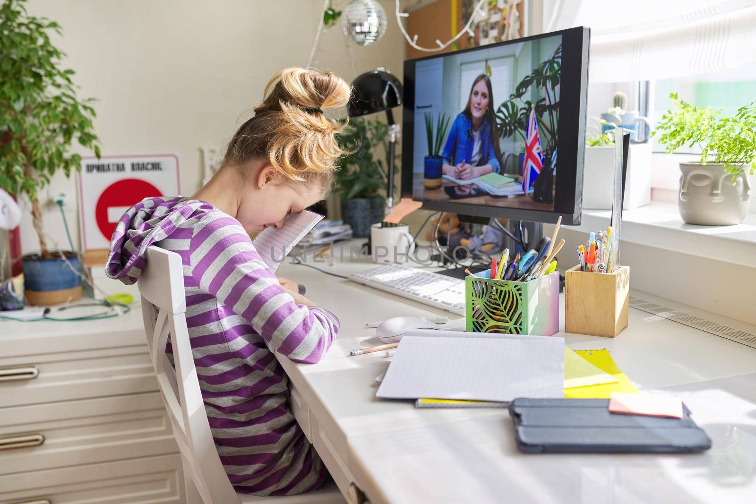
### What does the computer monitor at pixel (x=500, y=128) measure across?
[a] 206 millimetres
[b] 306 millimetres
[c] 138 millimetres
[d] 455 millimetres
d

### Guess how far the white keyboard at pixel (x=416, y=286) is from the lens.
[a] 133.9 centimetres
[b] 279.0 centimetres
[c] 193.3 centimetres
c

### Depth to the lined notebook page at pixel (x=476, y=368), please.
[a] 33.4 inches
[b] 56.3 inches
b

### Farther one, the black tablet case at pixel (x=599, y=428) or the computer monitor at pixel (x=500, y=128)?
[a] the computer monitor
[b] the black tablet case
a

